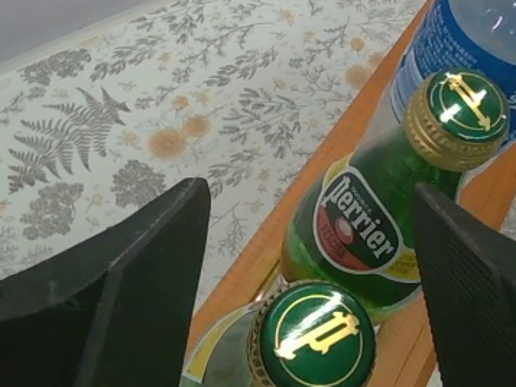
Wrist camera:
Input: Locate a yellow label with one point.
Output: 314,341
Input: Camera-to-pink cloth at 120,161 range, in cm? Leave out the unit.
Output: not in the image
